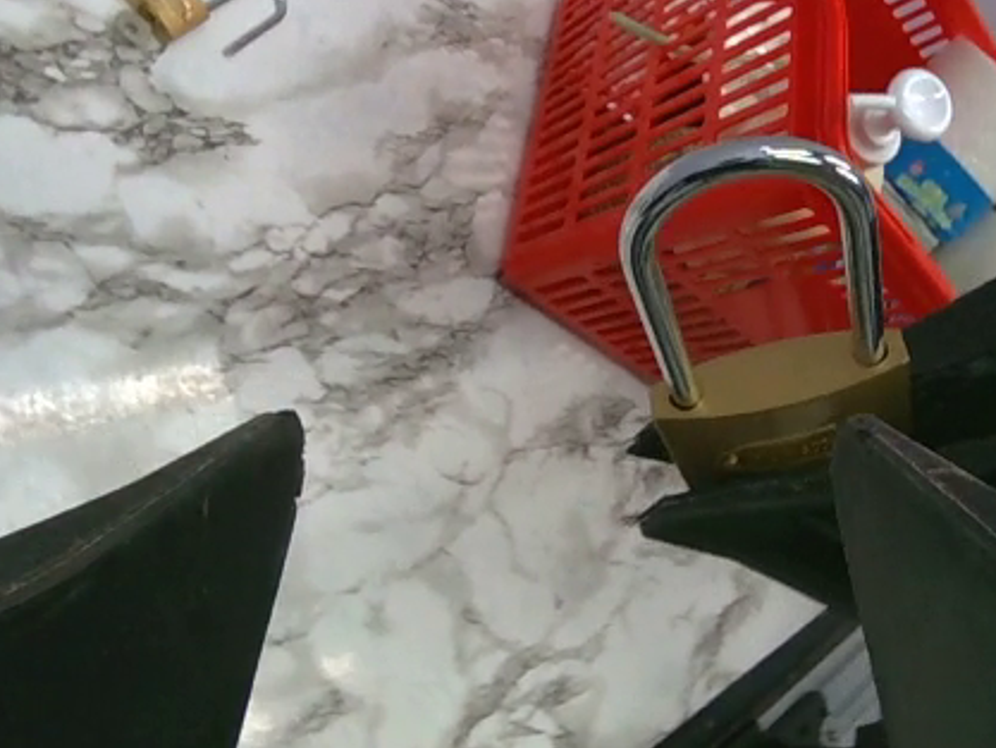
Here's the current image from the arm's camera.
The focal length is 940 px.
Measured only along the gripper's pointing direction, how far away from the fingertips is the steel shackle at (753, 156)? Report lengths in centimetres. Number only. 3.6
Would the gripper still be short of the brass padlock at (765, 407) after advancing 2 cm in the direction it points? Yes
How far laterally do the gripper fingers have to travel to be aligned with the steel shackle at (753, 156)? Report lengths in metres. 0.031 to the right
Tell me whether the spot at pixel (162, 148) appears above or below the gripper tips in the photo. Above
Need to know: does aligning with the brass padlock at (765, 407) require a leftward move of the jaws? No
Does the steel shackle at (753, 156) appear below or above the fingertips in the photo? Above
